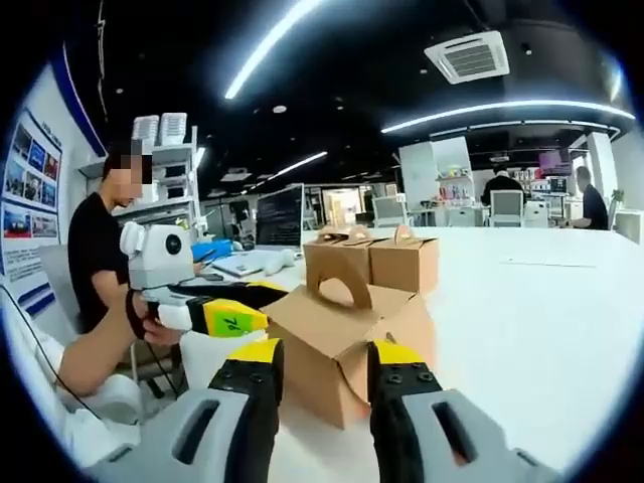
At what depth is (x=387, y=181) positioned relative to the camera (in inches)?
213.32

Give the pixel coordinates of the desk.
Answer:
[523, 332]

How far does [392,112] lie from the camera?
128.84 inches

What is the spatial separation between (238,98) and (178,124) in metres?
1.138

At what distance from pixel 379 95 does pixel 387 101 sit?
0.260 metres

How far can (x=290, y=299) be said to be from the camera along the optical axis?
0.180 meters

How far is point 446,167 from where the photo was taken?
11.460 ft

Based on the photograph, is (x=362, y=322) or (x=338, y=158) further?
(x=338, y=158)

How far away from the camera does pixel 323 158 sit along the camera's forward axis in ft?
17.631

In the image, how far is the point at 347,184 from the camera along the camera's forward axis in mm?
5503

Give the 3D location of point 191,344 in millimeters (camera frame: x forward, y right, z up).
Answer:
(243, -199, -152)

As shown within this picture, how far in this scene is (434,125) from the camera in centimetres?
379.4

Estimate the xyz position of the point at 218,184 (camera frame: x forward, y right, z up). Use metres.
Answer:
(5.381, -3.062, 1.667)

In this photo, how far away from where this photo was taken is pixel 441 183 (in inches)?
140.44

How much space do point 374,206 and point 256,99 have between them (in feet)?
7.985

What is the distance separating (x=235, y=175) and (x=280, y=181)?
4.162 ft

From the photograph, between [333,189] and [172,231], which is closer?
[172,231]

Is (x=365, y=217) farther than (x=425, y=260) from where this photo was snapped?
Yes

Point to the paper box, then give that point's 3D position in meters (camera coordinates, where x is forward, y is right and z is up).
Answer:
(347, 337), at (0.118, 0.013, -0.057)
